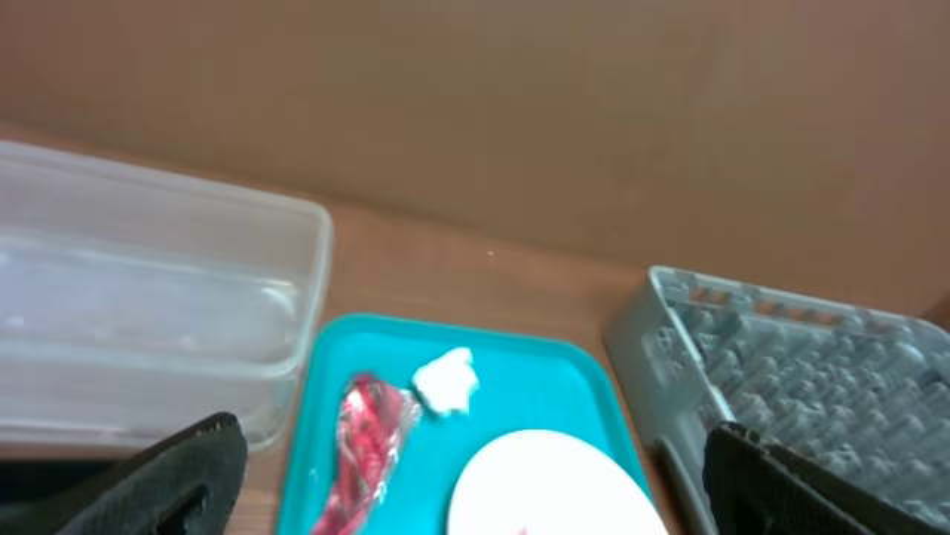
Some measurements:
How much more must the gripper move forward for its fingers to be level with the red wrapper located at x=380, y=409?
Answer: 0.233 meters
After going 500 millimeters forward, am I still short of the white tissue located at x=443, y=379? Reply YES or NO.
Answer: NO
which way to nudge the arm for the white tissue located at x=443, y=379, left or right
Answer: Left
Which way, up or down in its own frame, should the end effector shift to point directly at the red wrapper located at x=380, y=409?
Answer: Down
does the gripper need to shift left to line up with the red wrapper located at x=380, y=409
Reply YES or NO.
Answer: YES
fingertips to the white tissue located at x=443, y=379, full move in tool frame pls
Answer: 0.030 meters to the left; 0.206 meters down; 0.273 meters forward
